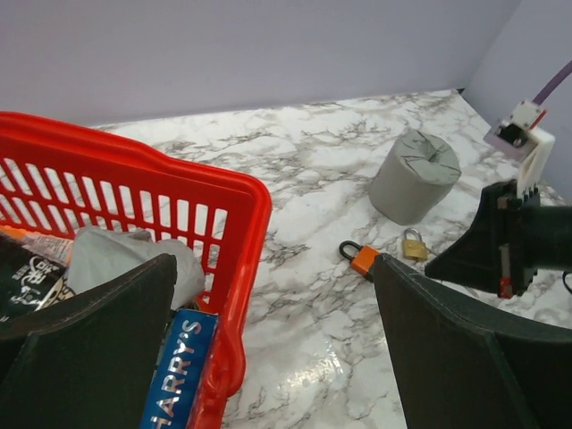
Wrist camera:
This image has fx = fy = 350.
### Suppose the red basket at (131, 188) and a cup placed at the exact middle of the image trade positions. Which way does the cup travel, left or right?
left

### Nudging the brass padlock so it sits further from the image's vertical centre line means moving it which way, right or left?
right

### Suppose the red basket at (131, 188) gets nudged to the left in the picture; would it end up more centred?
no

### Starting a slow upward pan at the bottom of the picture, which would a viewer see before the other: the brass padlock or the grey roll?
the brass padlock

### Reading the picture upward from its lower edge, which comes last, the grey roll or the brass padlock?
the grey roll

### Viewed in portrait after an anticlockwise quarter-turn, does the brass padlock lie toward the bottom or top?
top

